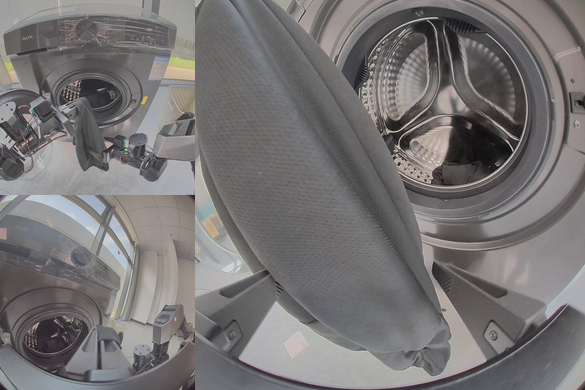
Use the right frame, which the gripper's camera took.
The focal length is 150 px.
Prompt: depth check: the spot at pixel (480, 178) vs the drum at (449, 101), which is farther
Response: The drum at (449, 101) is further away.

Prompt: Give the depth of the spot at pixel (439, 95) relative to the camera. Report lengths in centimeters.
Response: Close to 36.3 centimeters.

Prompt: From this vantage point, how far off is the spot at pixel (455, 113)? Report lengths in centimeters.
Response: Somewhere near 38.3 centimeters.

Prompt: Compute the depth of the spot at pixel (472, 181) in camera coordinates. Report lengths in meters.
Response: Depth: 0.319 meters.

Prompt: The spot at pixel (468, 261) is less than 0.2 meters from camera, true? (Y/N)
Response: N

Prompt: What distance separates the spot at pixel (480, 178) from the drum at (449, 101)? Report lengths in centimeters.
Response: Looks like 22.7 centimeters.

